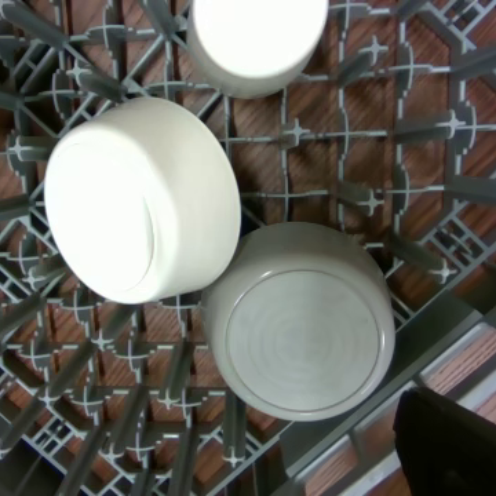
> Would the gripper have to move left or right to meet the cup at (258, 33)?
Right
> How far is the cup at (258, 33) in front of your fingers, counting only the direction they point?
Approximately 0.143 meters
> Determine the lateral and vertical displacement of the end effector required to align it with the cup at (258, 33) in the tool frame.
0.030 meters right / 0.075 meters up
